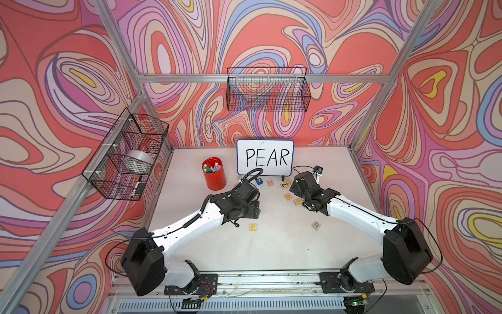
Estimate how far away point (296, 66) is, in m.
0.899
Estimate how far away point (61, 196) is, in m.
0.562
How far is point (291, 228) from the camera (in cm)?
89.0
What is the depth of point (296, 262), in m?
0.824
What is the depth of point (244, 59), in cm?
87.1
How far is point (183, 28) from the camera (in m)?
0.778
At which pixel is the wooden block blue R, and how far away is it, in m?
(316, 225), 0.894 m
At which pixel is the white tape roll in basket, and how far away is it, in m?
(136, 161), 0.706 m
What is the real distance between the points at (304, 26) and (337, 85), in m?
0.331
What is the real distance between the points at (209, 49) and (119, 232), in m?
0.869
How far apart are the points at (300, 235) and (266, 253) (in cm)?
17.7
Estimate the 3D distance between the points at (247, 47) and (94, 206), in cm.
87.2
